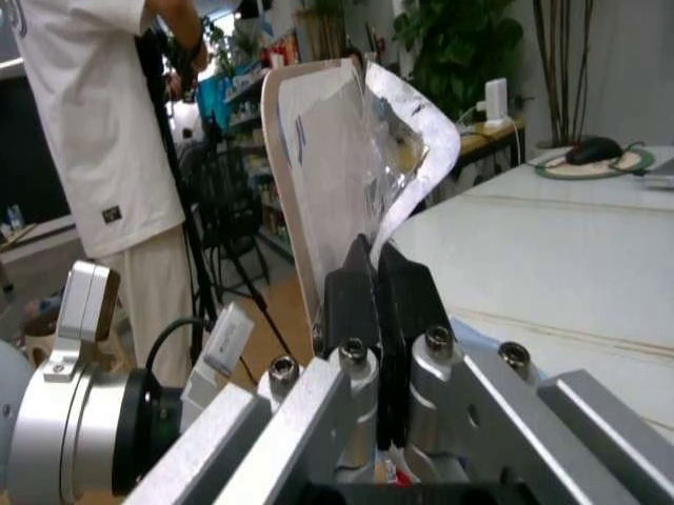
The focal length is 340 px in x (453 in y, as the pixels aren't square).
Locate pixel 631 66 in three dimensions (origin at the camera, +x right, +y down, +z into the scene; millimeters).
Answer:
(1746, -821, 1970)

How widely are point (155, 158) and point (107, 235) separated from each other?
213mm

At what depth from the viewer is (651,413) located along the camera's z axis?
260mm

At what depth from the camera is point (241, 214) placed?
11.081 ft

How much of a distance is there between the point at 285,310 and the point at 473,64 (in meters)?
1.850

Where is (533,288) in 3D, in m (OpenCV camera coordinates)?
(0.255, 0.033, 0.429)

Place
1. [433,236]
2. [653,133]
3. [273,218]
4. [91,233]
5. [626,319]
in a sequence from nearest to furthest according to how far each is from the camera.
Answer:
[626,319]
[433,236]
[91,233]
[653,133]
[273,218]

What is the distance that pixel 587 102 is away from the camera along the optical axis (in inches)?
86.93

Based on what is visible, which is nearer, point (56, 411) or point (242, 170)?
point (56, 411)

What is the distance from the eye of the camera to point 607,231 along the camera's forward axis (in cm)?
49.5

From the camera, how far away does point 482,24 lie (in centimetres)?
223.4

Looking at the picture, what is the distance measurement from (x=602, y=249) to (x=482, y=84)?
2242 mm

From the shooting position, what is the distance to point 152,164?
1.003 metres

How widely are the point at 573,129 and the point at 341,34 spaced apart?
2.101 m

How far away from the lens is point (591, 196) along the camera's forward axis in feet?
2.002

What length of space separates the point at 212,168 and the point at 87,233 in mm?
2730

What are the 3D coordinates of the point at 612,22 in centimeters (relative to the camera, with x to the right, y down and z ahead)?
(166.4, -103.1, 200.4)

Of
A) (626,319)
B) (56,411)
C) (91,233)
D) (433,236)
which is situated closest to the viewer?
(56,411)

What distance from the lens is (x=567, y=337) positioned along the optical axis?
34.7 cm

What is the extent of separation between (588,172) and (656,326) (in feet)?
1.552

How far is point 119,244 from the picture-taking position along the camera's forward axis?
979 millimetres

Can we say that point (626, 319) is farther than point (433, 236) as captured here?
No

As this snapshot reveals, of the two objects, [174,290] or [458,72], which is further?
[458,72]
